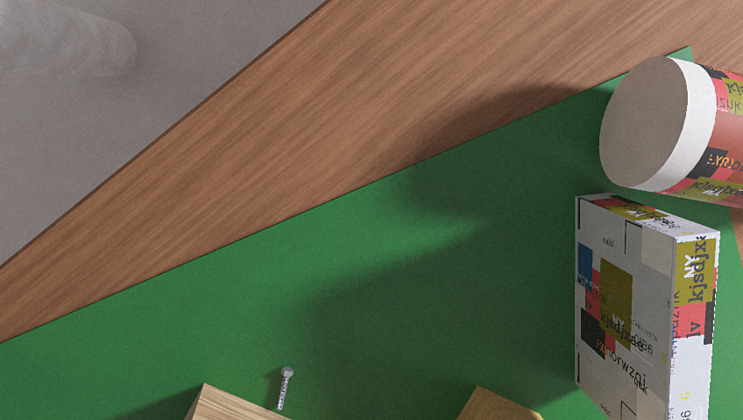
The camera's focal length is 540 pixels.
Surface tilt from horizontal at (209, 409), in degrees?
90
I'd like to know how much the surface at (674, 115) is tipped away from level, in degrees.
90
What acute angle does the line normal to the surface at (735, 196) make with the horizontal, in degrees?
37
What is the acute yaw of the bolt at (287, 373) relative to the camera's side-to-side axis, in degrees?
76
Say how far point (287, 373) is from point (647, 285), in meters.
0.201
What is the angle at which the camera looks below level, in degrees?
75
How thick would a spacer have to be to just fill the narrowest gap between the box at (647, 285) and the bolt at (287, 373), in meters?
0.178
